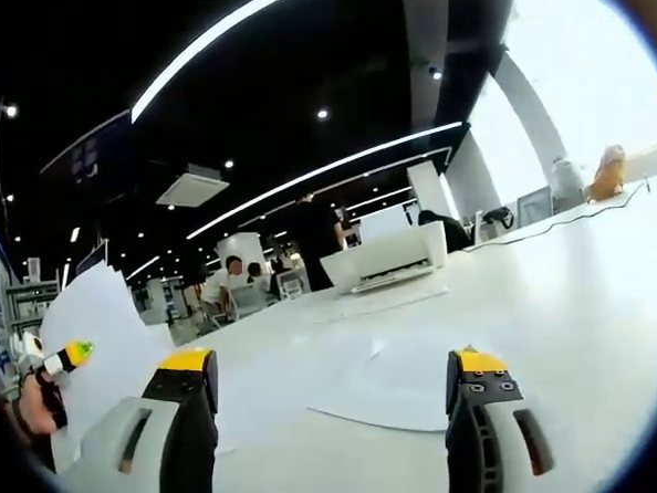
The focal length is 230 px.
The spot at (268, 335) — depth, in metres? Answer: Maybe 0.51 m.
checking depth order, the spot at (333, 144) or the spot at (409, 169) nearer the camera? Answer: The spot at (333, 144), by the look of it.
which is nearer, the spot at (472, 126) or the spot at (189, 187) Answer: I'd say the spot at (189, 187).
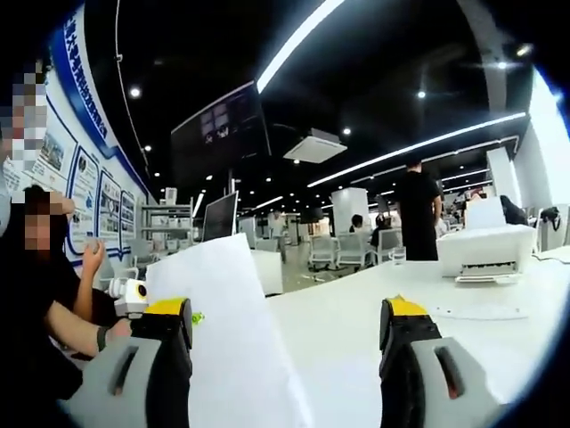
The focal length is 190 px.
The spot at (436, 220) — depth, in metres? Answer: Maybe 1.17 m.
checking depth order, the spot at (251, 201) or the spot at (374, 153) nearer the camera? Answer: The spot at (374, 153), by the look of it.
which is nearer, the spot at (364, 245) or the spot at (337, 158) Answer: I'd say the spot at (364, 245).
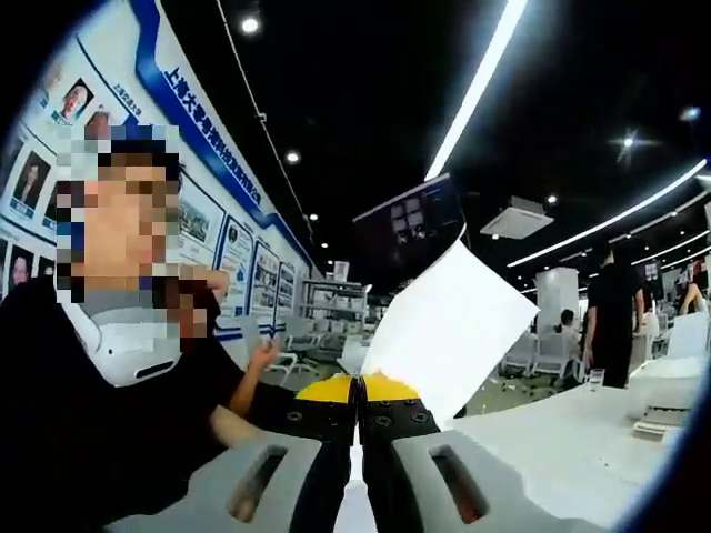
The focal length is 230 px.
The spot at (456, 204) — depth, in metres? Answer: Maybe 0.72 m.
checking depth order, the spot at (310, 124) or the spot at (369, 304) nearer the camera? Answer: The spot at (310, 124), by the look of it.
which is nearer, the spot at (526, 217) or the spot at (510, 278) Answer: I'd say the spot at (526, 217).
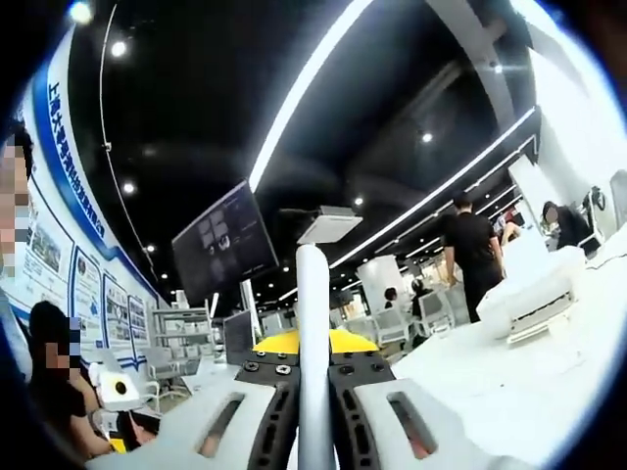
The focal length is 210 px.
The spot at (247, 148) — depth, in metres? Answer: Maybe 2.18 m.
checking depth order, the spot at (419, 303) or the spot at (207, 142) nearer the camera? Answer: The spot at (207, 142), by the look of it.
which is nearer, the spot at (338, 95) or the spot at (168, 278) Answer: I'd say the spot at (338, 95).
